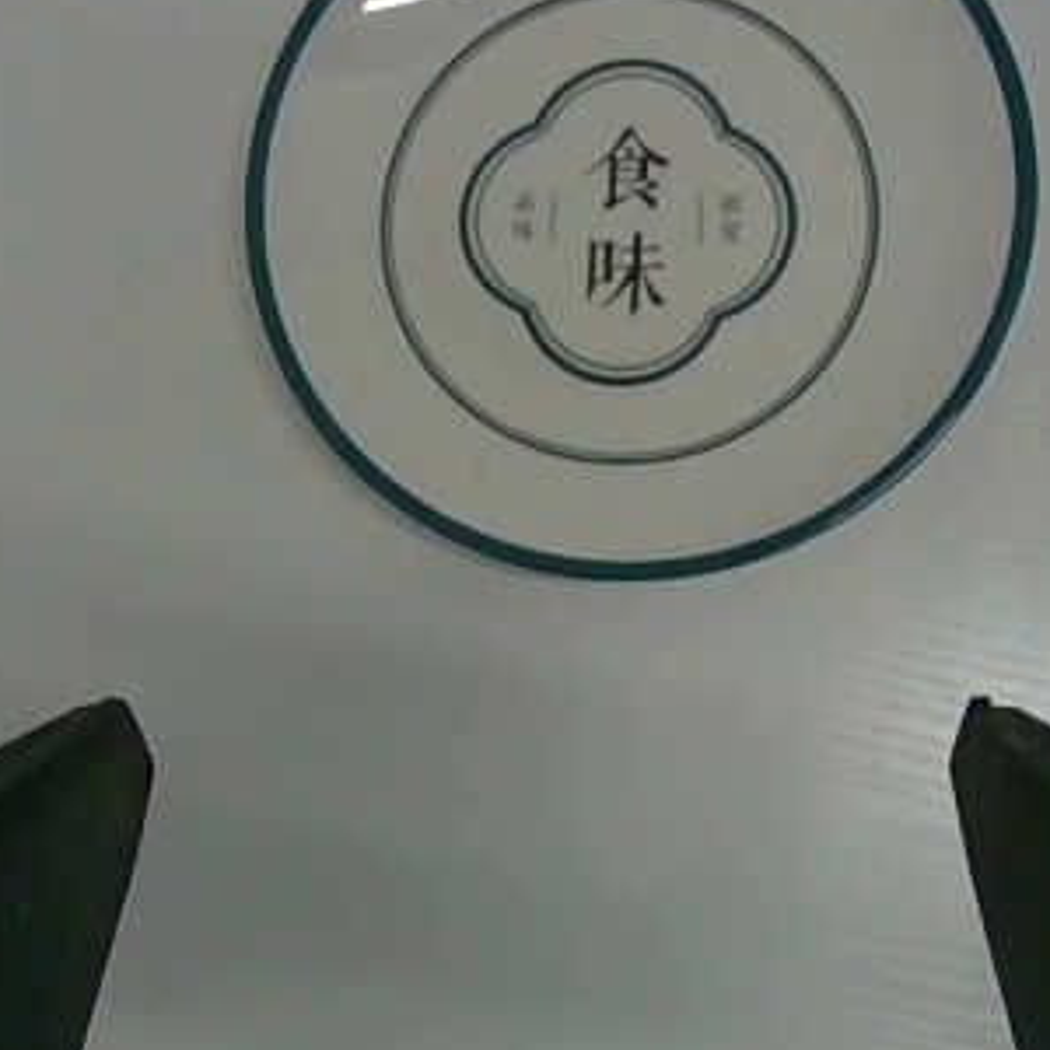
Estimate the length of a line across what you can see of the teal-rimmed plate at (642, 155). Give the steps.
True size ≈ 18.8 cm
Opposite edges: (250, 197), (1034, 197)
Apparent size = 1034 - 250 = 784 px
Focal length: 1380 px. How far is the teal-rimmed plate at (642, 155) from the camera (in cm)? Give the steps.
Distance = focal length × true size / apparent size = 1380 × 18.8 / 784 = 33.1 cm
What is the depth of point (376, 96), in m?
0.337
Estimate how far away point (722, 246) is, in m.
0.325
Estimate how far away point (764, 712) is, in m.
0.312
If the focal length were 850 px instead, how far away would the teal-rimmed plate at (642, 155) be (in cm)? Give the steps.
Distance = focal length × true size / apparent size = 850 × 18.8 / 784 = 20.4 cm
